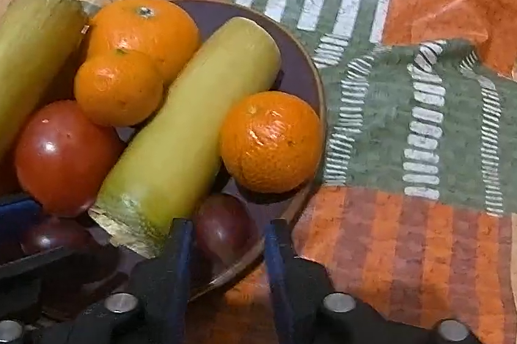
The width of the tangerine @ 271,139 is 36 millimeters.
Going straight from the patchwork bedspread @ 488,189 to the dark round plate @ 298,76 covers 102 millimeters.
